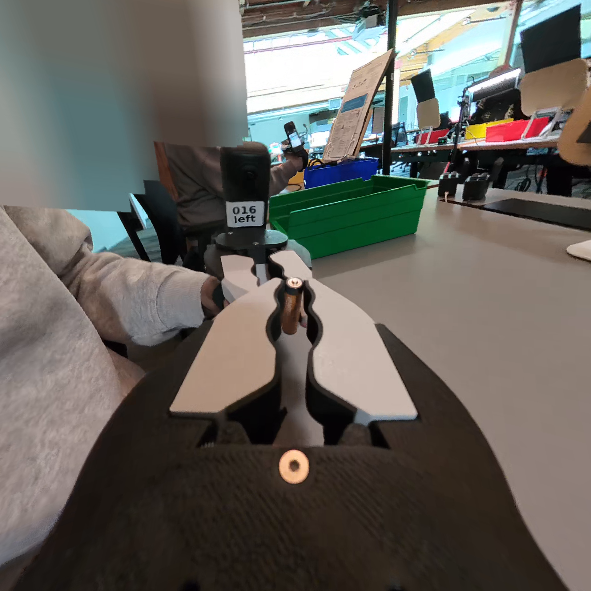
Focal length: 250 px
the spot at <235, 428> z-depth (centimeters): 6.0
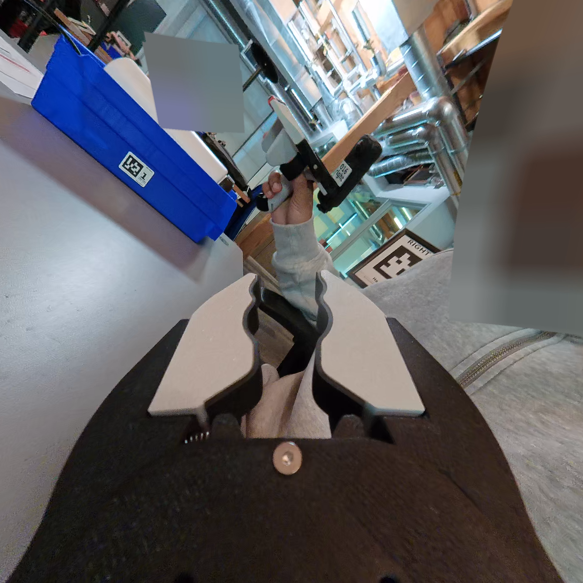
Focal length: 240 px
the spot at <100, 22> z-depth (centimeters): 266.8
